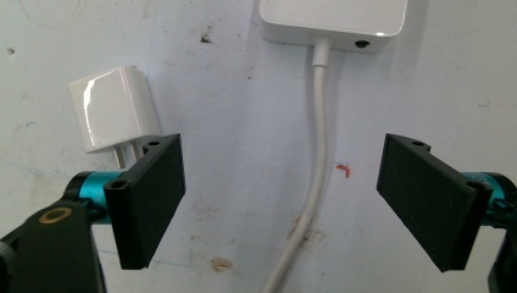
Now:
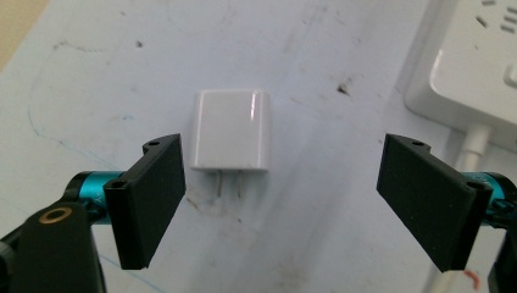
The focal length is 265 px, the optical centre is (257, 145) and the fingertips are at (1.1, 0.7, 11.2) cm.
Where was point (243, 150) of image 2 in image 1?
[125, 124]
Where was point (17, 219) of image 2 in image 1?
out of view
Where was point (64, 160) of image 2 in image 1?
out of view
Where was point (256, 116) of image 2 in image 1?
[127, 91]
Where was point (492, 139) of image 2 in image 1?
[337, 48]
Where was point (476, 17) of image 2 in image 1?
out of view
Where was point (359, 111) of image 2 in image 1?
[225, 56]
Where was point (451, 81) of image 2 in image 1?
[280, 7]
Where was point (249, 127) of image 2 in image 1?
[125, 103]
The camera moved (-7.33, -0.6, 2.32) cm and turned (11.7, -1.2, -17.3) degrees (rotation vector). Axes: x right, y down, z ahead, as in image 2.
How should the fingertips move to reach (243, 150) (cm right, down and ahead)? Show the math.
Same point in image 1: (125, 124)
Lens distortion: small
With the camera's turn undone = (125, 124) rotated by (-11.7, 1.2, 17.3) degrees = (137, 141)
Disparity in x = 137 − 243 = -106 px
Pixels from centre = 137 − 257 = -120 px
Depth = (focal length × move right − pixels from centre × move ahead) / disparity = (265 × (-7.33) − (-120) × 2.32) / (-106) = (-1942.45 − (-278.4)) / (-106) = -1664.05 / (-106) = 15.7 cm
Right of the camera = (x − centre x) × depth / focal length = (243 − 257) × 15.7 / 265 = -0.8 cm
Down from the camera = (y − centre y) × depth / focal length = (150 − 145) × 15.7 / 265 = 0.3 cm
Offset = (right, down, depth) − fingertips = (-0.8, 0.3, 15.7) − (1.1, 0.7, 11.2) = (-1.9, -0.4, 4.5) cm
Would the fingertips close on that exact spot? no
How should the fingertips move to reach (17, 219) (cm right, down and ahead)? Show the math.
Same point in image 1: out of view, so can't triangulate
Depth ≈ 17.9 cm
Right of the camera ≈ -16.4 cm
Down from the camera ≈ 5.0 cm
Offset = (right, down, depth) − fingertips = (-16.4, 5.0, 17.9) − (1.1, 0.7, 11.2) = (-17.5, 4.3, 6.7) cm
Would the fingertips close on that exact spot? no
